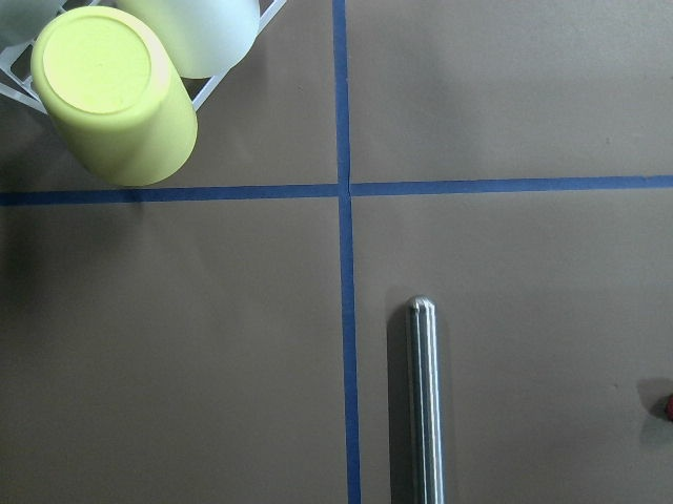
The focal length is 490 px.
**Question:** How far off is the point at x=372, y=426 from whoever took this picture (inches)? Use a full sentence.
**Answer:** The point at x=372, y=426 sits 14.6 inches from the camera.

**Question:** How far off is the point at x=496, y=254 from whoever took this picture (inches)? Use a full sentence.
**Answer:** The point at x=496, y=254 sits 14.7 inches from the camera.

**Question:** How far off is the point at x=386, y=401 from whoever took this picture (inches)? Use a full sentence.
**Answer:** The point at x=386, y=401 sits 14.6 inches from the camera.

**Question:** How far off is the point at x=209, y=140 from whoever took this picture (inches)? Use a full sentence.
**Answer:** The point at x=209, y=140 sits 14.3 inches from the camera.

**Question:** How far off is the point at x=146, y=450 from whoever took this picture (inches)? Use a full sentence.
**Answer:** The point at x=146, y=450 sits 14.3 inches from the camera.

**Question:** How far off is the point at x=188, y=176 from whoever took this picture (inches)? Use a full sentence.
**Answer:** The point at x=188, y=176 sits 14.3 inches from the camera.

